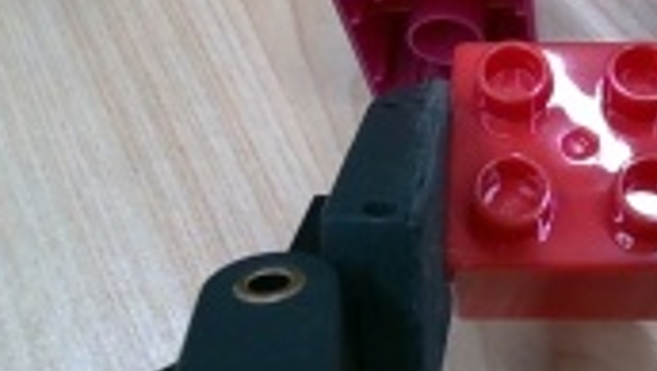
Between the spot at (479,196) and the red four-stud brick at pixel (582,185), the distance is 1.3 cm.
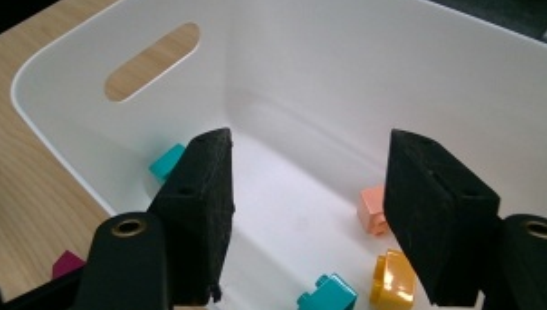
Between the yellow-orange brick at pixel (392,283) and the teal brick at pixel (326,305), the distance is 4.0 cm.
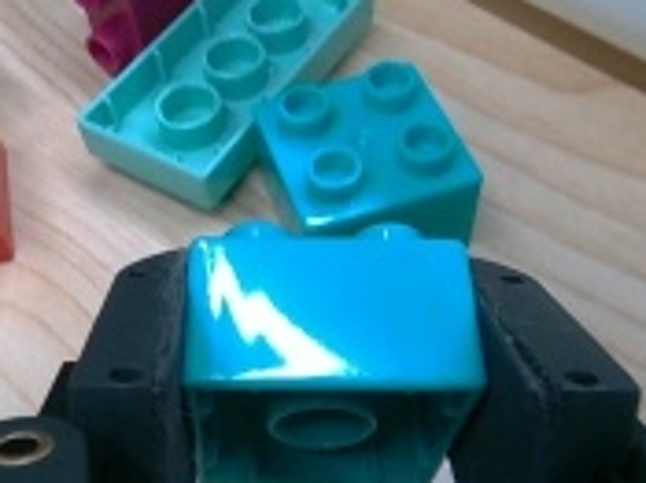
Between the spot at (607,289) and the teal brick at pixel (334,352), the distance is 7.7 cm.
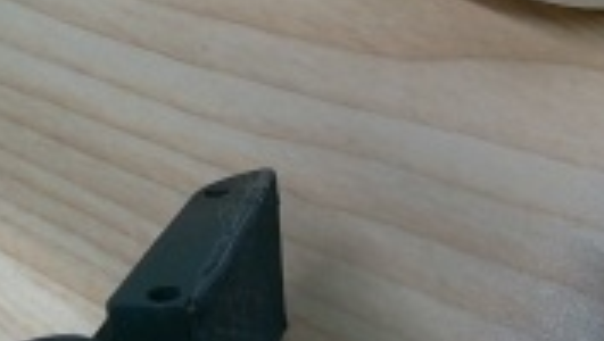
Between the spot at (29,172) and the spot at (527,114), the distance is 8.1 cm.
